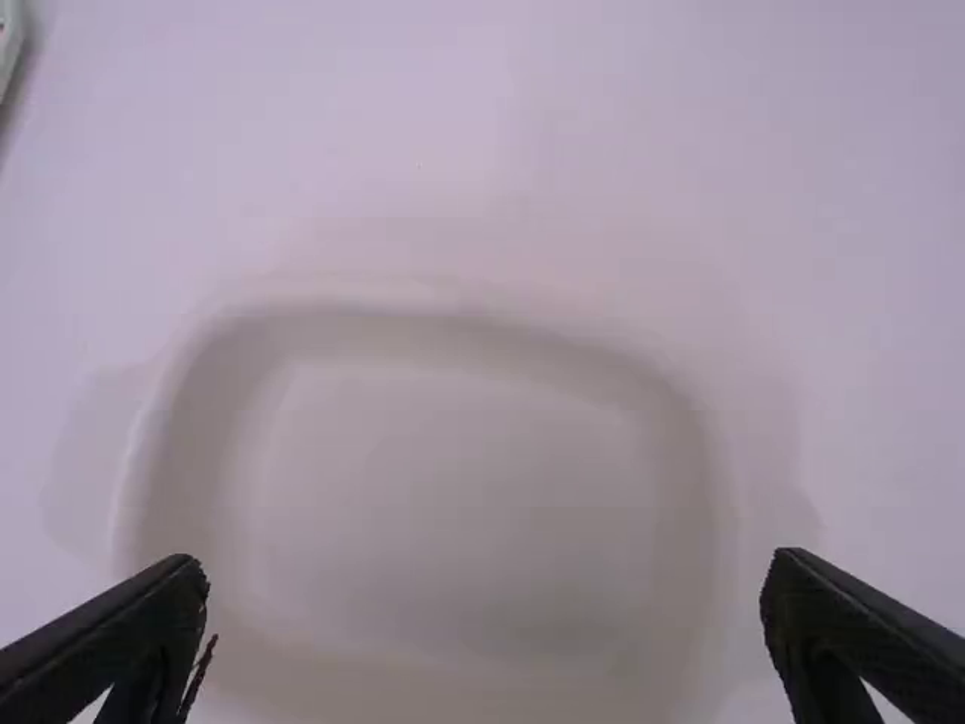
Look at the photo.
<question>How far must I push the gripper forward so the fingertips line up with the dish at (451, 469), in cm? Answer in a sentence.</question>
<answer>Along where the gripper points, the separation between its tips and the dish at (451, 469) is 11.1 centimetres.</answer>
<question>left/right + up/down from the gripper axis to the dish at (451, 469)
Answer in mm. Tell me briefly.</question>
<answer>Shift 13 millimetres to the left and 57 millimetres down.</answer>
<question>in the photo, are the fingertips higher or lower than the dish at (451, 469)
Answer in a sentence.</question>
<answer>In the photo, the fingertips appear lower than the dish at (451, 469).</answer>
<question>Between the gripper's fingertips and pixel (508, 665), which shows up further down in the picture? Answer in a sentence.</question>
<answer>Pixel (508, 665) is further down in the picture.</answer>
